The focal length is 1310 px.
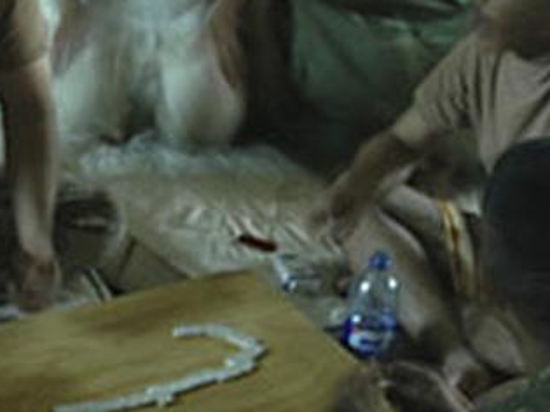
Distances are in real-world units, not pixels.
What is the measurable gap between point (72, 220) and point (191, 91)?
56cm

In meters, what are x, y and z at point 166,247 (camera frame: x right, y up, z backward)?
(-0.23, -0.09, -2.73)

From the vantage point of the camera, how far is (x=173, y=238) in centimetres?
277

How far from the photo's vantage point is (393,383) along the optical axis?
6.83ft

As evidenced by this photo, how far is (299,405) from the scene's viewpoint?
2060mm

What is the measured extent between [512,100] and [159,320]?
71 cm

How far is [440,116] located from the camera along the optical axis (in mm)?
2512

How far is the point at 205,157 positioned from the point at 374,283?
808 millimetres

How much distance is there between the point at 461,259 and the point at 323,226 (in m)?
0.35

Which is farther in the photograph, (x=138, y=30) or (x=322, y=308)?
(x=138, y=30)

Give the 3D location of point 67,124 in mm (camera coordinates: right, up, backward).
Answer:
(-512, 202, -3219)

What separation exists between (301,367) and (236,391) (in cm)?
13

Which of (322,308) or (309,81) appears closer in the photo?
(322,308)

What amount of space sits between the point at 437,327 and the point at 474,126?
15.1 inches

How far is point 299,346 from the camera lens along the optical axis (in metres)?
2.22

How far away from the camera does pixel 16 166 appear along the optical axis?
8.44 feet

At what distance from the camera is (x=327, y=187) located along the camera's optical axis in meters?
3.07

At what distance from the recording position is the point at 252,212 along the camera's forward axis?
2.92m

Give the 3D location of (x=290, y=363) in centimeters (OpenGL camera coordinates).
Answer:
(3, -26, -217)

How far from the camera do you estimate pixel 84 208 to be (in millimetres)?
2674
